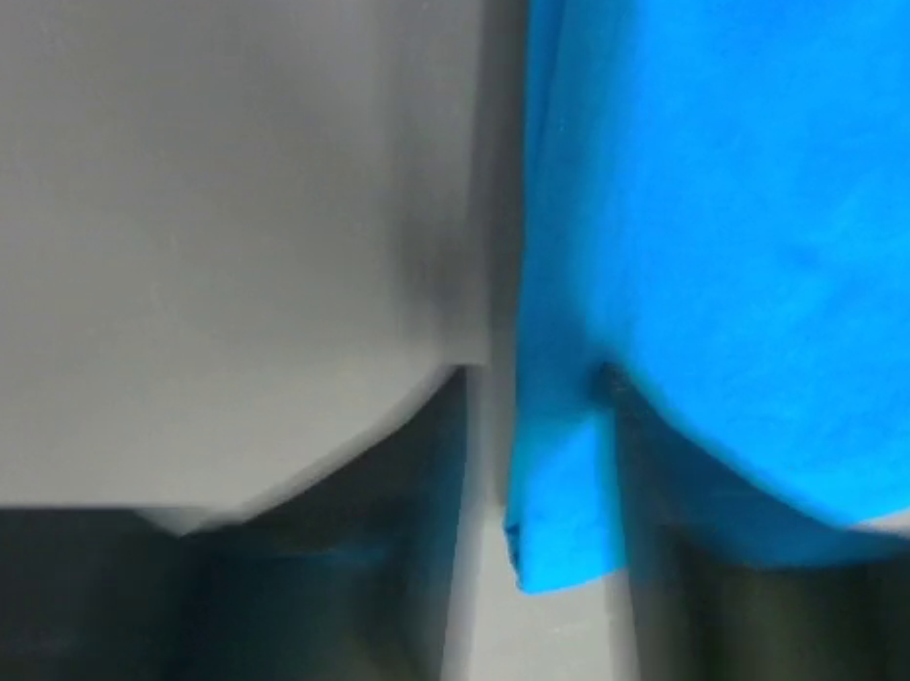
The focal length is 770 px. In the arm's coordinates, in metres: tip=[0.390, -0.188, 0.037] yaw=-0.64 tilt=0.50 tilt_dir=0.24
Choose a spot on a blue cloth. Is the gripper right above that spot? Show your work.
Blue cloth: at (838, 164)
Spot straight below the gripper: (518, 348)
Error right in the image ≈ 0.070 m
Error up in the image ≈ 0.033 m
Image right, in the arm's axes = (cos(yaw), sin(yaw)) = (cos(-0.64), sin(-0.64)) = (0.802, -0.597)
Image up, in the arm's axes = (-sin(yaw), cos(yaw)) = (0.597, 0.802)
Move = error right * image right + error up * image up = 0.070 * (0.802, -0.597) + 0.033 * (0.597, 0.802) = (0.076, -0.015) m
Target = tip + move = (0.390, -0.188) + (0.076, -0.015) = (0.466, -0.203) m
Length of the move = sqrt(0.076^2 + (-0.015)^2) = 0.077 m
Lined up (within 0.02 m)? 0.077 >= 0.02, so no
